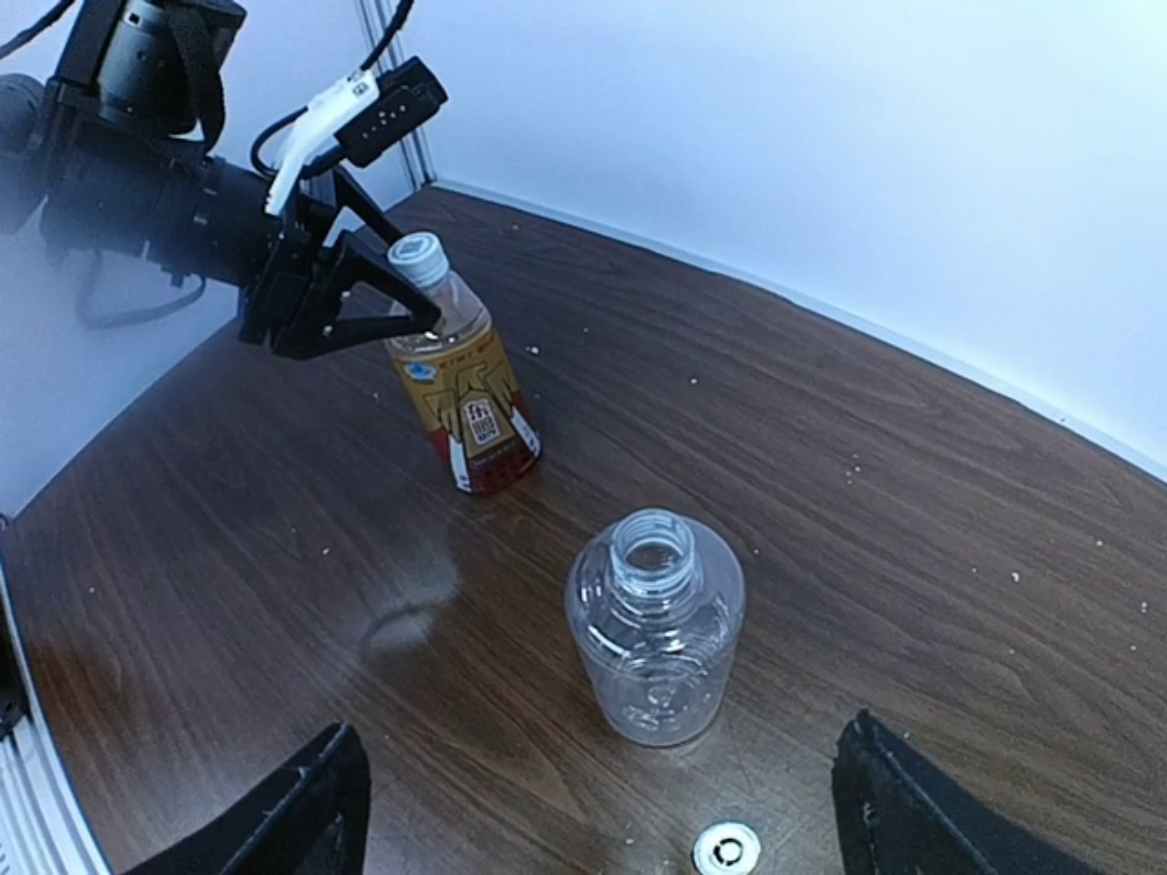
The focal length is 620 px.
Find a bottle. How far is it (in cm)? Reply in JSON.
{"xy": [659, 584], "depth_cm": 19.6}
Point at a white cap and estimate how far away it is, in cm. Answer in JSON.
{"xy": [420, 259], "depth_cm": 30.4}
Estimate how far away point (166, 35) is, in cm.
16.9
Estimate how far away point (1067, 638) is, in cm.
30.1
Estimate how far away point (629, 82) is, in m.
0.511
